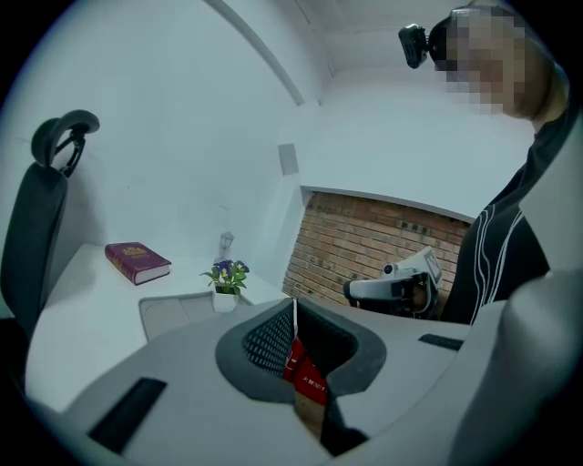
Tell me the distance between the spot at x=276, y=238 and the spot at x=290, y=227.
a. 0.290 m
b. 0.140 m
b. 0.140 m
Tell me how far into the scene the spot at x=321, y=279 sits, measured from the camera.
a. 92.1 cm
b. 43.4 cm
a. 92.1 cm
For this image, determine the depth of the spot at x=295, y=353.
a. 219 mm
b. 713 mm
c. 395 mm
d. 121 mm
b. 713 mm
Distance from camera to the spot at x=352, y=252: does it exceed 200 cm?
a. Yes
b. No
b. No
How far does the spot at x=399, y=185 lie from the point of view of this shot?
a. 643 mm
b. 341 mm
a. 643 mm
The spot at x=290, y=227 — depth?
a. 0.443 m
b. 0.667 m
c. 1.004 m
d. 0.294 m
c. 1.004 m
